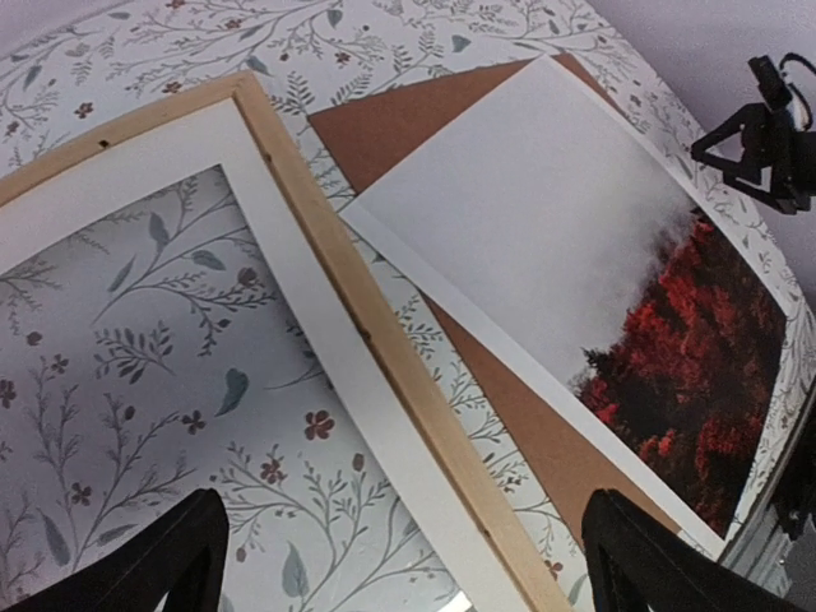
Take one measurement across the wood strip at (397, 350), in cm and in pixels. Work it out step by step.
Actual span ~ 1.9 cm
Opposite edges: (379, 361), (410, 343)
Span in the image = sqrt((410 - 379)**2 + (361 - 343)**2) = 36 px
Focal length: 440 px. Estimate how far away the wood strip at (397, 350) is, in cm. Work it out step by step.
Distance from the camera = focal length * actual span / span in the image = 440 * 1.9 / 36 = 23.2 cm
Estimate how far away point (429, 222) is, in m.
0.278
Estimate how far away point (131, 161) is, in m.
0.234
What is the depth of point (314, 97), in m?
0.294
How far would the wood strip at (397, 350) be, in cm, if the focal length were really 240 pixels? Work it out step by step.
Distance from the camera = focal length * actual span / span in the image = 240 * 1.9 / 36 = 12.7 cm
